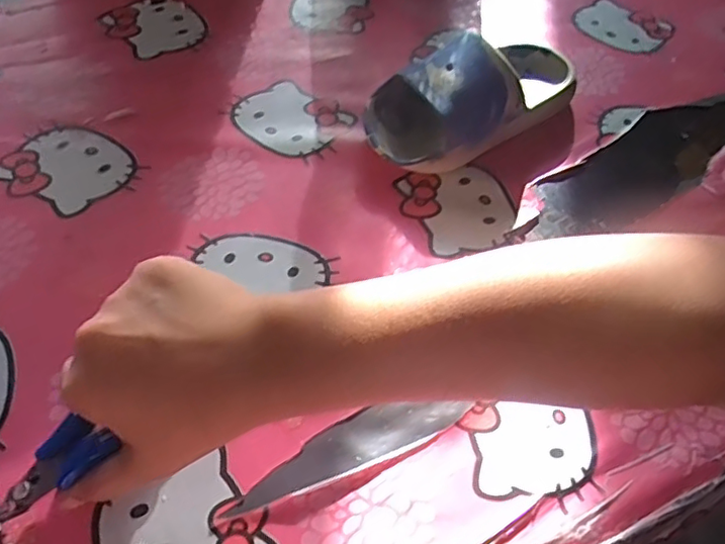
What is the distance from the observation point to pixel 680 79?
0.532 metres

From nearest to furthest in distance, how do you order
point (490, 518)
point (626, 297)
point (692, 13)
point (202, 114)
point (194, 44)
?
point (626, 297), point (490, 518), point (202, 114), point (194, 44), point (692, 13)

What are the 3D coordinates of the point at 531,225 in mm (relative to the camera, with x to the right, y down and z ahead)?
(113, -31, 412)

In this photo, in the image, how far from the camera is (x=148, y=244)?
15.21 inches

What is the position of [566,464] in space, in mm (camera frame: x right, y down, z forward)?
(105, 99, 316)

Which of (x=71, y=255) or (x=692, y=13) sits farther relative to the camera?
(x=692, y=13)

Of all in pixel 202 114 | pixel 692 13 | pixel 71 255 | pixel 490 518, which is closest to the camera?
pixel 490 518

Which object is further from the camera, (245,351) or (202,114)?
(202,114)

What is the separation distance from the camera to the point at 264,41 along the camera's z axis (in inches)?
20.19

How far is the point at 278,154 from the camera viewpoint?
1.442 feet

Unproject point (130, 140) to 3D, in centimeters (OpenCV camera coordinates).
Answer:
(-16.3, -9.3, 43.8)

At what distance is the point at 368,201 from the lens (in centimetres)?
41.6

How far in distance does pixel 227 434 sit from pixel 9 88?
35.9cm

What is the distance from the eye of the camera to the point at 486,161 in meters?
0.440

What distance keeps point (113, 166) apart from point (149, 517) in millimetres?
238

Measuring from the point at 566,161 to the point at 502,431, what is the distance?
21.9cm

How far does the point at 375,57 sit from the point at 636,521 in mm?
390

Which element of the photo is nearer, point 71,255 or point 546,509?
point 546,509

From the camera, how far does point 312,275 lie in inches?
14.94

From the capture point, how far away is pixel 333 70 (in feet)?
1.651

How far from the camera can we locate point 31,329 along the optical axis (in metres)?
0.349

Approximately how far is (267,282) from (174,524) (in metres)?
0.143

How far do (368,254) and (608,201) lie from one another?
0.176 meters
